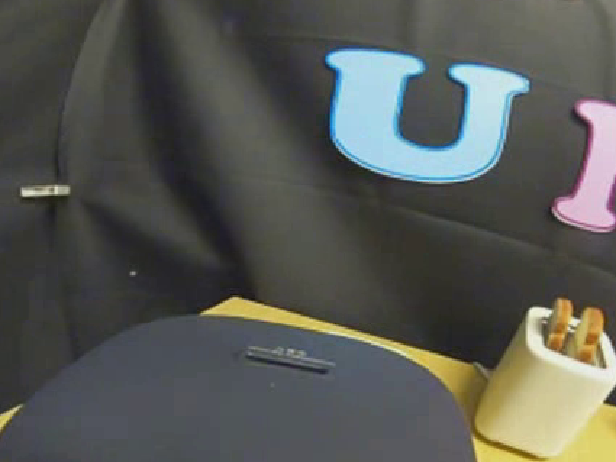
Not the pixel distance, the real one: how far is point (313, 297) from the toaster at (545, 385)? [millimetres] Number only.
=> 550
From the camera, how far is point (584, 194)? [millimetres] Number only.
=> 739
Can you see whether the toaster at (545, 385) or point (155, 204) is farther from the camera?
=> point (155, 204)
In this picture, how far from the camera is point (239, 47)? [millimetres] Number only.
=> 892
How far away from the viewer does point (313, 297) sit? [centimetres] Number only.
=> 94.9
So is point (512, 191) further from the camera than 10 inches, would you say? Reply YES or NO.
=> YES.
